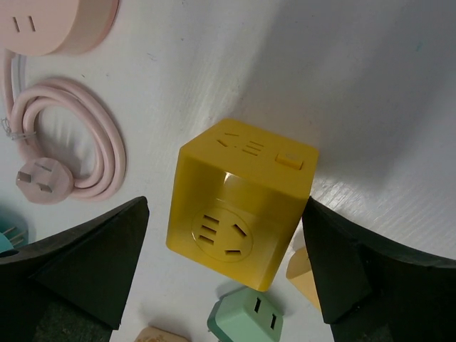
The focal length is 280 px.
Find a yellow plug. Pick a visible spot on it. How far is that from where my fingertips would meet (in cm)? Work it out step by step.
Where the fingertips would meet: at (223, 204), depth ≈ 14.9 cm
Yellow plug: at (243, 181), depth ≈ 11.4 cm
Forward = object depth − fingertip depth = 11.4 − 14.9 = -3.5 cm
Right of the fingertips ≈ 0.9 cm
Down from the fingertips ≈ -1.4 cm
Distance = √(forward² + right² + down²) = √((-3.5)² + 0.9² + (-1.4)²) = 3.9 cm
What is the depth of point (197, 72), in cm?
16.6
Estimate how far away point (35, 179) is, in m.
0.211
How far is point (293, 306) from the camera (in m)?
0.213
